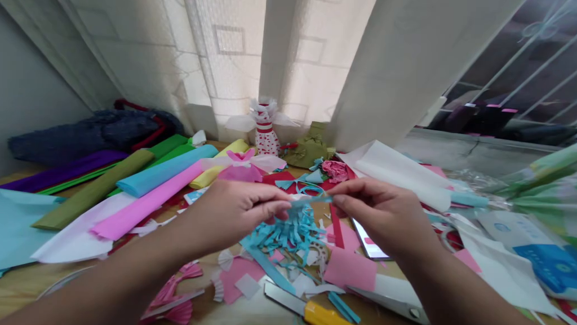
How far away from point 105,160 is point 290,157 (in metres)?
0.471

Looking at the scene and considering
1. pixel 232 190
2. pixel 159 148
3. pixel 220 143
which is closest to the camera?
pixel 232 190

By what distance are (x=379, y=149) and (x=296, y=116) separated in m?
0.288

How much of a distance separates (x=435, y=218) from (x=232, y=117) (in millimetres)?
624

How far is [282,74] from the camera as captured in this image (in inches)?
16.20

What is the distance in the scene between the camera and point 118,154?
463 mm

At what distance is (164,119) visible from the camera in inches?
20.90

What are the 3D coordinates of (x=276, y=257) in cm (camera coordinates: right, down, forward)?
(-2.1, 21.3, 29.7)

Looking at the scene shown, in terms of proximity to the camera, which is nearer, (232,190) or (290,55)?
(232,190)

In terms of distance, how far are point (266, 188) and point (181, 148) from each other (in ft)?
1.560

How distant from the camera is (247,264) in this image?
0.285 m

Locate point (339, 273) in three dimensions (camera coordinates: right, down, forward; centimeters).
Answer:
(8.2, 23.8, 28.3)

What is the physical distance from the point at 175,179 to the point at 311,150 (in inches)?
13.65

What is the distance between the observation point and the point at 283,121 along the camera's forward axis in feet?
1.625

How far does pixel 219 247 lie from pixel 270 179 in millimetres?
347

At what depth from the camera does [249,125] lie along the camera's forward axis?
53.1cm

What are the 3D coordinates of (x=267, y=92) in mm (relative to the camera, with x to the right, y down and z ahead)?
(-52, -233, 443)

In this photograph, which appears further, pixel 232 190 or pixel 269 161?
pixel 269 161

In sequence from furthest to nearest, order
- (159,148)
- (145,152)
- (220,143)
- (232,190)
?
(220,143)
(159,148)
(145,152)
(232,190)

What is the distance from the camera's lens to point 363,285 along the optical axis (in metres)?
0.274

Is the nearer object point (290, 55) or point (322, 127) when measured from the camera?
point (290, 55)

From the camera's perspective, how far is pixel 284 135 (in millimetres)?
605

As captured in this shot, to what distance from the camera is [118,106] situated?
0.563 m
